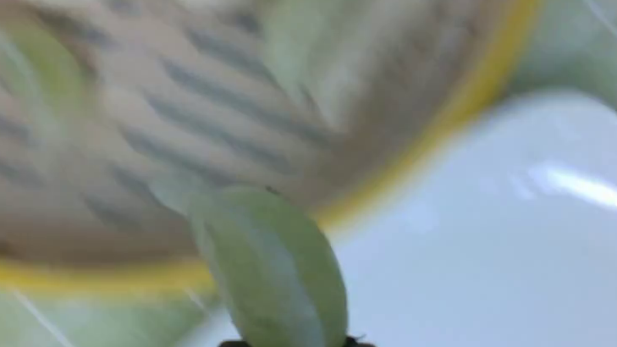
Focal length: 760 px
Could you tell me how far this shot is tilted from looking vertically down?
6 deg
